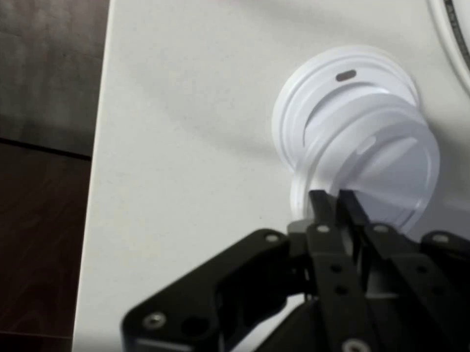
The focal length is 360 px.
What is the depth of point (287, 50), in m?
0.193
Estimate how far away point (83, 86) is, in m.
1.013
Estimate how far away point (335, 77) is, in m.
0.180
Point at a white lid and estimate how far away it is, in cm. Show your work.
Position in the image: (391, 171)
Opposite edges: (286, 163), (428, 125)
Apparent span = √((428 - 286)² + (163 - 125)²) = 147 px
Real span ≈ 7.7 cm
Distance = focal length × real span / apparent span = 360 × 7.7 / 147 = 18.9 cm
